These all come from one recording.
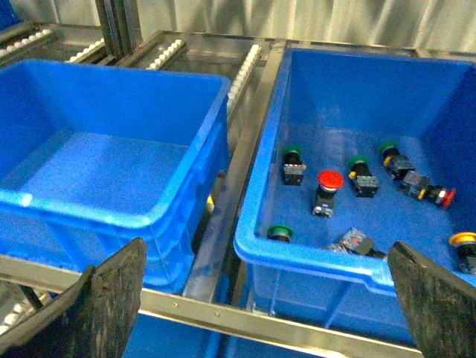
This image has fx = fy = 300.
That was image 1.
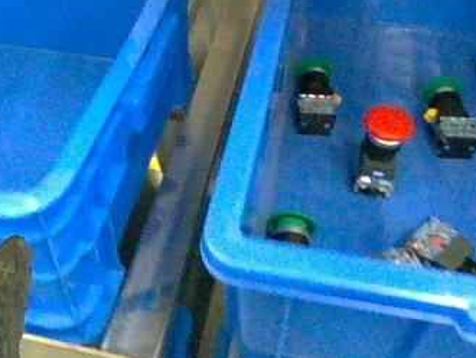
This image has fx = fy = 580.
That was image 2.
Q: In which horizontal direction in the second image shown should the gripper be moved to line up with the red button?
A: right
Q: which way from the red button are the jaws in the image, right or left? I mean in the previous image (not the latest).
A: left
